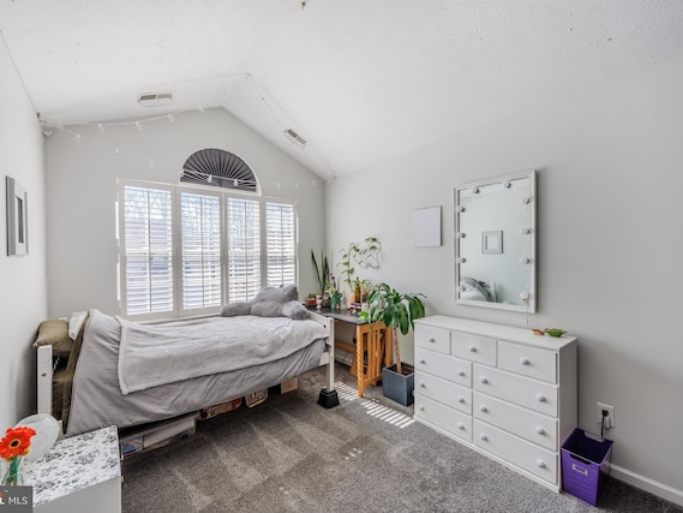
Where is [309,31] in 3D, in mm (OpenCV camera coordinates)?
(-224, -1530, 2102)

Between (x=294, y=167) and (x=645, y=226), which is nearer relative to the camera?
(x=645, y=226)

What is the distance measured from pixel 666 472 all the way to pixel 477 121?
2475mm

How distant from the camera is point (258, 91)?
9.55ft

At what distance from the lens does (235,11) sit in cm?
182

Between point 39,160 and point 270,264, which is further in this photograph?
point 270,264

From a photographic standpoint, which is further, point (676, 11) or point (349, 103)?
point (349, 103)

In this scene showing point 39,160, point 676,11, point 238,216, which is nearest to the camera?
point 676,11

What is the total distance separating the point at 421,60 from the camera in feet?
6.94

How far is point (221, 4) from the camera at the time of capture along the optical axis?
5.64 feet

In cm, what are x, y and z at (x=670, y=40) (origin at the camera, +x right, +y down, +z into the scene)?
(168, -111, 163)

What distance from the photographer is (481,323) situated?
2438mm

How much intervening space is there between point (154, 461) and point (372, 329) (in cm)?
194

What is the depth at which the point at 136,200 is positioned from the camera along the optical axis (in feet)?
9.69

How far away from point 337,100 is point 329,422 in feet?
8.84

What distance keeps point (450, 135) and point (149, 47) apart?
229 cm

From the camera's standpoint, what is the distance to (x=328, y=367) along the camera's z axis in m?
2.75

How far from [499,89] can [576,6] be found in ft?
1.93

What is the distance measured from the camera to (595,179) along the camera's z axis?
6.41 feet

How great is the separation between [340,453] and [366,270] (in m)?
2.01

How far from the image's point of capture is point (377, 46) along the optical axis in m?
2.10

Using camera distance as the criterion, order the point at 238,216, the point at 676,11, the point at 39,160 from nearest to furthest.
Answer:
the point at 676,11 → the point at 39,160 → the point at 238,216

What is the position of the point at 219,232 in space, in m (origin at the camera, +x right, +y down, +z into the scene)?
(-1.38, -0.27, 3.43)
